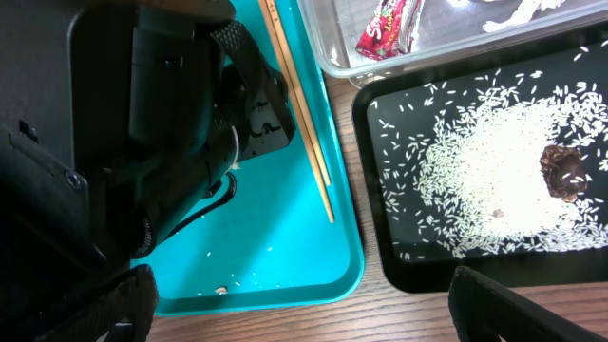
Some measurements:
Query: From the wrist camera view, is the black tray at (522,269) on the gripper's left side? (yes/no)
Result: no
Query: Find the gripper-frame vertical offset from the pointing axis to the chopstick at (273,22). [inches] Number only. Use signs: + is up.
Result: 3.1
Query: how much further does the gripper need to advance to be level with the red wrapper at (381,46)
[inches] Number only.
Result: 8.3
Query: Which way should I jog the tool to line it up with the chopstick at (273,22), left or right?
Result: left
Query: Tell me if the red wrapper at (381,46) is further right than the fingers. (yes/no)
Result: yes
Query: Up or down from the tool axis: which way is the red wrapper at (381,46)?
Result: up
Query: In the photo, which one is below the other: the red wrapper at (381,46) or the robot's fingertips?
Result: the robot's fingertips
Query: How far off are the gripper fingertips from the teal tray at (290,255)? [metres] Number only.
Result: 0.246
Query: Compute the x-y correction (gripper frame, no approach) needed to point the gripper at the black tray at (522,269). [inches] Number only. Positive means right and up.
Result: (7.6, -4.7)
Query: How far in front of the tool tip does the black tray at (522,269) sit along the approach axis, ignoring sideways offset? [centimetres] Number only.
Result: 13.7
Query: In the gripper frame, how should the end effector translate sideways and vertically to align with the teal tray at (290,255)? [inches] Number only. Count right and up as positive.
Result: (-0.5, -6.0)
